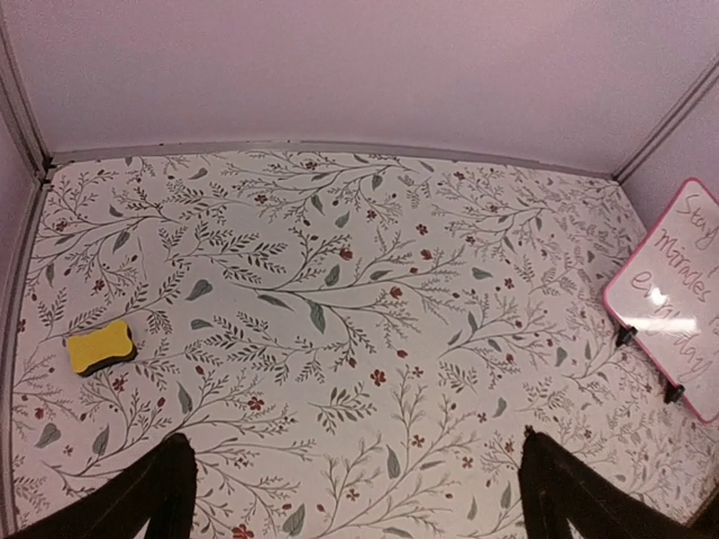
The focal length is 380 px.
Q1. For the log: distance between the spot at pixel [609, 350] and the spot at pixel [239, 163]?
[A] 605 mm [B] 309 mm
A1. A

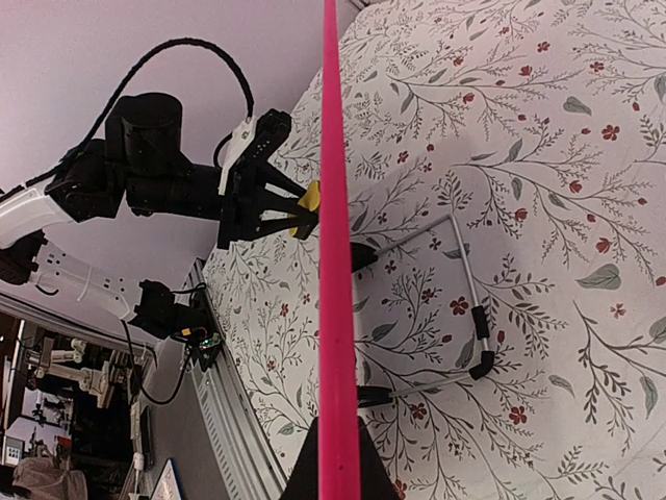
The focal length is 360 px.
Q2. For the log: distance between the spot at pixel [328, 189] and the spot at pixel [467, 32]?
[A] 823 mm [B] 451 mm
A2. B

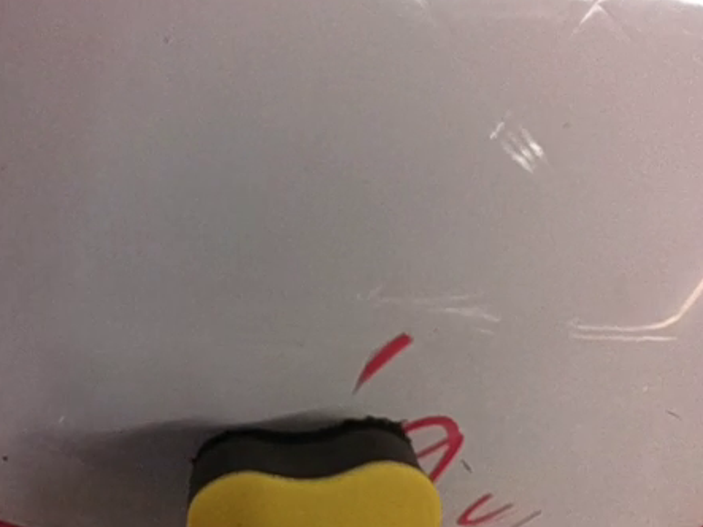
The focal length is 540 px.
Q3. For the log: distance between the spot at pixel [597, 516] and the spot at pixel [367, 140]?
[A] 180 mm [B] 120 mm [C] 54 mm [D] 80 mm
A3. B

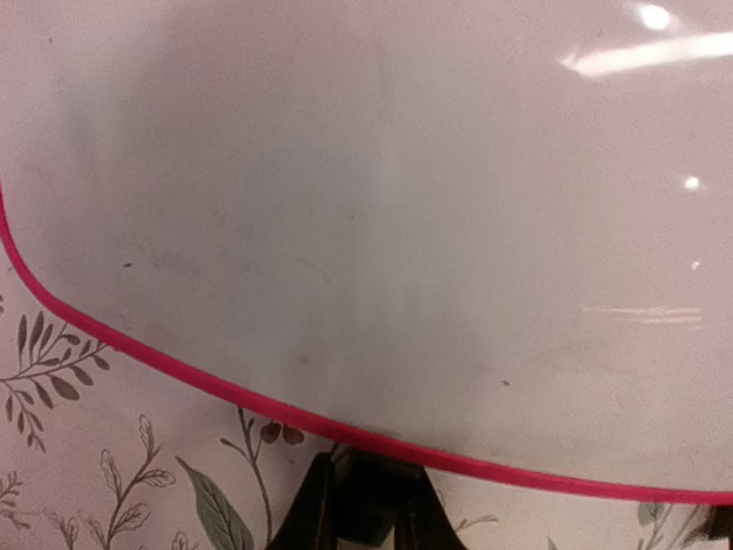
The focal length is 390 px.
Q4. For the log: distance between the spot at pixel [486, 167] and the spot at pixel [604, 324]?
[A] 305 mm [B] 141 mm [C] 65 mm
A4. C

